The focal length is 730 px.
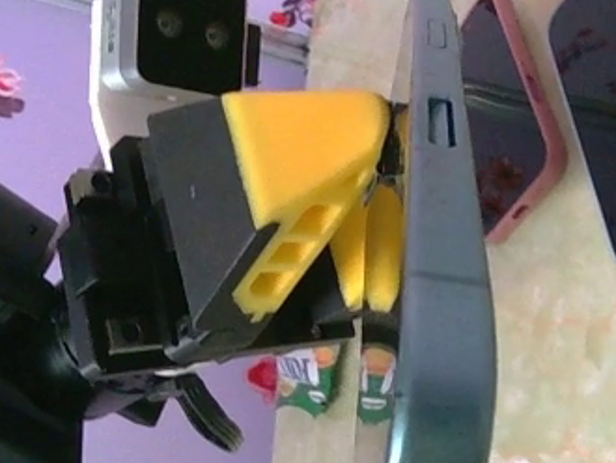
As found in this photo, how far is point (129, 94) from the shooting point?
0.239m

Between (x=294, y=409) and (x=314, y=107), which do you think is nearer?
(x=314, y=107)

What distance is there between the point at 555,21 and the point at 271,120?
23.8 centimetres

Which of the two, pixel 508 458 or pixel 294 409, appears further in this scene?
pixel 294 409

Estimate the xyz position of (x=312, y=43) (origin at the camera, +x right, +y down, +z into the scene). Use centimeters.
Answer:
(0.7, -21.2, 82.9)

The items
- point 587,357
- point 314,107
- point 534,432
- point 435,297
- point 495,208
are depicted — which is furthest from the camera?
point 495,208

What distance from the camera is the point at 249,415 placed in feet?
2.632

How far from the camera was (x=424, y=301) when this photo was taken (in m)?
0.061

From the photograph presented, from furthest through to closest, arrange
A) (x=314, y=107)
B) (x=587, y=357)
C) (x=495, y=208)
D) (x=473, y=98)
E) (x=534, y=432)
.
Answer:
(x=473, y=98)
(x=495, y=208)
(x=534, y=432)
(x=587, y=357)
(x=314, y=107)

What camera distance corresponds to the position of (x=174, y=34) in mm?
234

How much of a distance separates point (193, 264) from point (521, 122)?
0.242 metres

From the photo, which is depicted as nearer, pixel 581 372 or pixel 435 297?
pixel 435 297

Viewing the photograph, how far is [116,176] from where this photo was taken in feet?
0.715

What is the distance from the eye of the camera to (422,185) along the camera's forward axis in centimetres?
7.5

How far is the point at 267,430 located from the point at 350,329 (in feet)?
1.954

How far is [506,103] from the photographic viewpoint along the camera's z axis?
38.6 cm

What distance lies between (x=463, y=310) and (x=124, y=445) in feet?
2.467

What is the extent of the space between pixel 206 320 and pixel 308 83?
650mm

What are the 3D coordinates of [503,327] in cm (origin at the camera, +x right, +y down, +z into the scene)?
(10.2, 5.0, 37.0)

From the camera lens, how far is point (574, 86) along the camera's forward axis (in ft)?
1.084

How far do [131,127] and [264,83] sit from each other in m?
0.686

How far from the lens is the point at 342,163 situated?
16.7 cm

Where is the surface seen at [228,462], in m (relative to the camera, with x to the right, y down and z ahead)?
(-0.084, 0.247, 0.783)
